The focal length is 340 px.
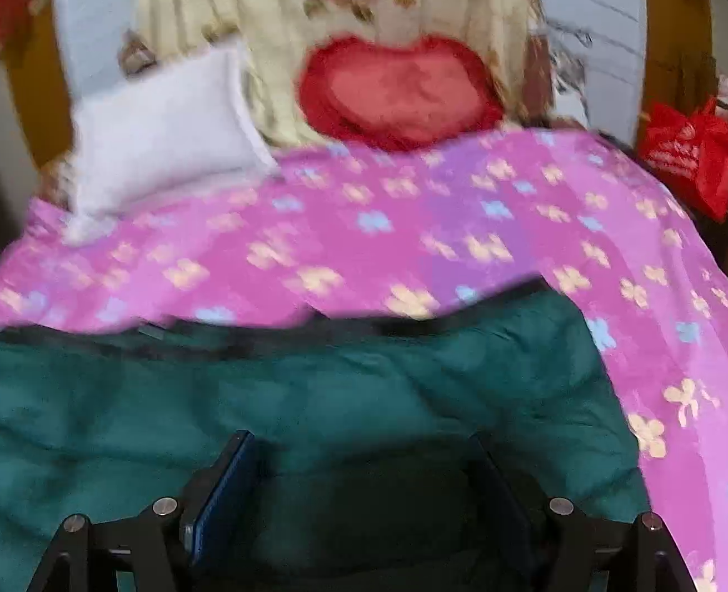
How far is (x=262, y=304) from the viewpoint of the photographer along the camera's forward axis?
283 mm

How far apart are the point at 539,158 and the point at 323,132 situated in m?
0.45

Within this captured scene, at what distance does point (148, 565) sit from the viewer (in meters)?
0.04

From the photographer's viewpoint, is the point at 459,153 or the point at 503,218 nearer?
the point at 503,218

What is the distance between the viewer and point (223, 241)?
0.37 metres

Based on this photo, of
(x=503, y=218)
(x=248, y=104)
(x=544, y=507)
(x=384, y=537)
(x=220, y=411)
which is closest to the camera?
(x=544, y=507)

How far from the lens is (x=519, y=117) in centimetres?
65.3

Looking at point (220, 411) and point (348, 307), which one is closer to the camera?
point (220, 411)

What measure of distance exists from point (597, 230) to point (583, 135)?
462 mm

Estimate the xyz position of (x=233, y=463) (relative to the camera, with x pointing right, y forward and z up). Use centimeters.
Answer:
(-3.8, 8.4, -4.7)

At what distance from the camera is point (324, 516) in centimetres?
9.4

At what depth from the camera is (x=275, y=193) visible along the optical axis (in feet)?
1.52

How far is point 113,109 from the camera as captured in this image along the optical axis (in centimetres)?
49.1

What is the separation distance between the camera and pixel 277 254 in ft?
1.11

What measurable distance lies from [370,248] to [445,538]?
27.9cm

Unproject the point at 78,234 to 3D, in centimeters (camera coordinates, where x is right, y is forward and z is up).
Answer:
(-52.0, 46.2, 13.8)

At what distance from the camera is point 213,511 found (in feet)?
0.21

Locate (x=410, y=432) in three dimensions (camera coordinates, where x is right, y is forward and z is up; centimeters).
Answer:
(1.8, 12.0, -5.1)

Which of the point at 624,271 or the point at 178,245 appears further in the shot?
the point at 178,245

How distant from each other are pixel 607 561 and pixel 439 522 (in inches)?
2.26

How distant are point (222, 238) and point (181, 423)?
29.5 centimetres

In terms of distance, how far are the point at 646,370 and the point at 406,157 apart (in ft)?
1.81

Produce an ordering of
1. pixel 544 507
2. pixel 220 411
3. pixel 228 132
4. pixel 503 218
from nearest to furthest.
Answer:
1. pixel 544 507
2. pixel 220 411
3. pixel 503 218
4. pixel 228 132
